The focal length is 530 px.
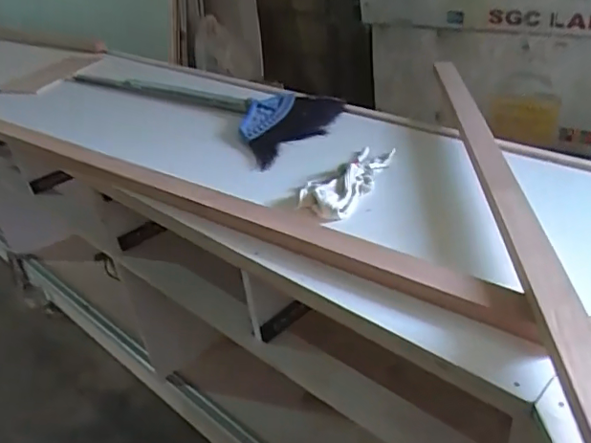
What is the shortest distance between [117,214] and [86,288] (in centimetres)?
79.0

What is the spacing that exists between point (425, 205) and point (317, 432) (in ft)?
2.277

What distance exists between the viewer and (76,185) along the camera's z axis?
152.5cm

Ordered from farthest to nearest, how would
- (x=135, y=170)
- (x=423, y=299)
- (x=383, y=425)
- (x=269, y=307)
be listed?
(x=135, y=170) > (x=269, y=307) > (x=383, y=425) > (x=423, y=299)

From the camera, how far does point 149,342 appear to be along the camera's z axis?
164.3 cm

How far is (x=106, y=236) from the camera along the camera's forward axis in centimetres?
130.8

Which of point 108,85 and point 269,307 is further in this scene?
point 108,85

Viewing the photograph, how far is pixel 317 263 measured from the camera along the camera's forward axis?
78.2cm

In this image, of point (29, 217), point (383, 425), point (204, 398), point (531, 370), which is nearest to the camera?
point (531, 370)

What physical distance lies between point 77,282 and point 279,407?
979mm

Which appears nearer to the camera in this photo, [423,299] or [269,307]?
[423,299]

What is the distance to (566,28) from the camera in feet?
7.411

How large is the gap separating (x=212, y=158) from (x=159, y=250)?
1.242 feet

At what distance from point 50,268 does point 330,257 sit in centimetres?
166.0

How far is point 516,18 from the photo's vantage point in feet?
7.816

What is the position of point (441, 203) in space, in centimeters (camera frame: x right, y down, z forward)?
(26.3, -3.3, 94.6)

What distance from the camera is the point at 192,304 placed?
3.764ft

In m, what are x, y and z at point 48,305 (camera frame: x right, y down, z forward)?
(-0.948, 0.327, 2.130)

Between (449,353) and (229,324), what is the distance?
55.7 cm

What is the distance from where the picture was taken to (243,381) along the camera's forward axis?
1.443 meters

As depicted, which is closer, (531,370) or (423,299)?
(531,370)

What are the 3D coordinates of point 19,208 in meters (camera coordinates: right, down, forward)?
(-0.830, -0.037, 1.696)

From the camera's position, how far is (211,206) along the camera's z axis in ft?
3.040
